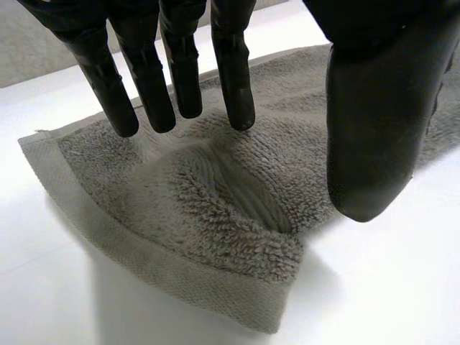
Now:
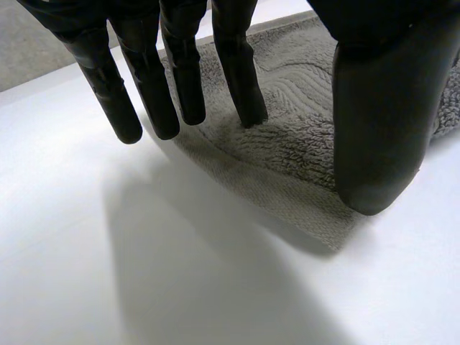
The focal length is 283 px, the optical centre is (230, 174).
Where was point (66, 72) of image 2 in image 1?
[55, 78]
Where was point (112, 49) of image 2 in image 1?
hidden
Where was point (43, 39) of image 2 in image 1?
[32, 44]
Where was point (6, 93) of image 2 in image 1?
out of view
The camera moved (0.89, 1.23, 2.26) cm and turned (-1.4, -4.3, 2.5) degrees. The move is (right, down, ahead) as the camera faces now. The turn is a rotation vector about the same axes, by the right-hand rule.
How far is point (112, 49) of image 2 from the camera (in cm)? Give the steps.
Same point in image 1: hidden, so can't triangulate
Estimated depth ~ 58.5 cm
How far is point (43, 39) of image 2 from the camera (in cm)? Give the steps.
Same point in image 1: (32, 44)
Lens distortion: small
Corrected for the turn = (32, 44) rotated by (1.4, 4.3, -2.5) degrees = (55, 50)
Parallax in x = 55 - 43 = 12 px
Pixels from centre = 55 - 230 = -175 px
Depth = (focal length * move right - pixels from centre * move ahead) / parallax = (283 * 0.89 - (-175) * 2.26) / 12 = (251.87 - (-395.5)) / 12 = 647.37 / 12 = 53.9 cm
